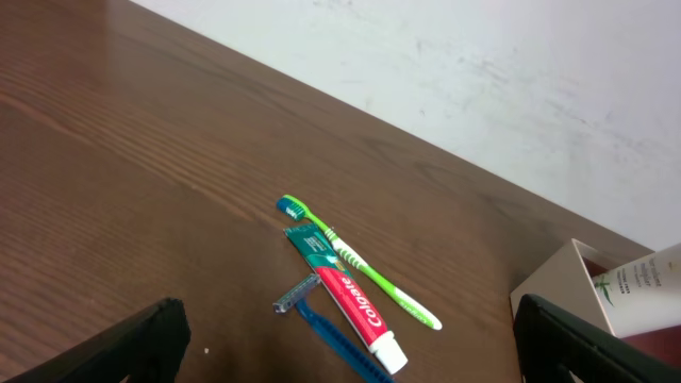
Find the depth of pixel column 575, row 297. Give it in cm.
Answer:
Pixel column 575, row 297 sits about 27.5 cm away.
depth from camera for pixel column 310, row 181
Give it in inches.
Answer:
Around 15.4 in.
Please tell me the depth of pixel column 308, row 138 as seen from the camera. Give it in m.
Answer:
Its depth is about 0.459 m.
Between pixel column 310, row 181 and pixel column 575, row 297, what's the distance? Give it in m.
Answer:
They're about 0.270 m apart.
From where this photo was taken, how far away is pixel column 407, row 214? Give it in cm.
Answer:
Somewhere near 41.1 cm.
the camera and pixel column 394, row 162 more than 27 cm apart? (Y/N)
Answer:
Y
